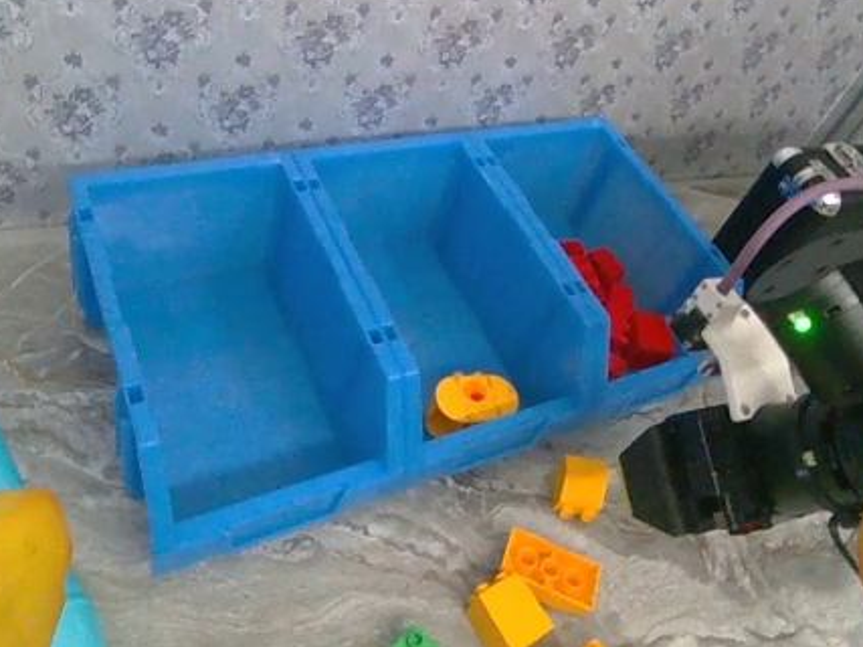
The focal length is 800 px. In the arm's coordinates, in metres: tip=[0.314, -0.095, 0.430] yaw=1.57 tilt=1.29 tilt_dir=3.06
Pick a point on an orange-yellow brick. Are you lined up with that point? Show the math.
Orange-yellow brick: pixel (508, 619)
Where the gripper would land, going straight down: below the picture
Error right in the picture ≈ 0.137 m
Error up in the picture ≈ 0.148 m
Picture right, in the arm's axes = (cos(yaw), sin(yaw)) = (cos(1.57), sin(1.57)) = (0.001, 1.000)
Picture up, in the arm's axes = (-sin(yaw), cos(yaw)) = (-1.000, 0.001)
Move = error right × picture right + error up × picture up = 0.137 × (0.001, 1.000) + 0.148 × (-1.000, 0.001) = (-0.148, 0.137) m
New position = tip + move = (0.314, -0.095) + (-0.148, 0.137) = (0.166, 0.042) m
Distance to move = √((-0.148)² + 0.137²) = 0.202 m
Lined up (within 0.02 m)? 0.202 ≥ 0.02, so no
